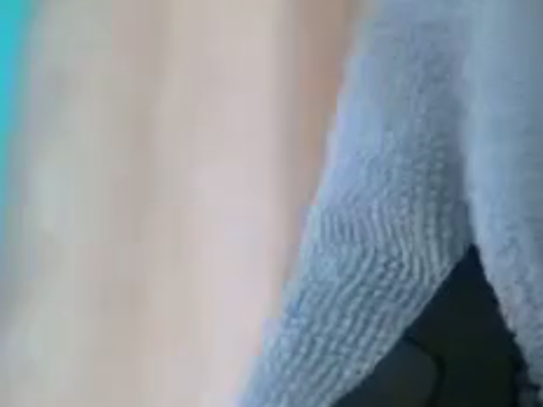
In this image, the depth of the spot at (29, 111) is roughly 10.8 inches.
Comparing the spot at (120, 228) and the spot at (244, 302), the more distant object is the spot at (120, 228).
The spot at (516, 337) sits 2.9 inches from the camera.
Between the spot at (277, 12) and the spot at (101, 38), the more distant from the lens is the spot at (101, 38).
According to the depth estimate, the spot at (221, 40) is 8.1 inches from the camera.
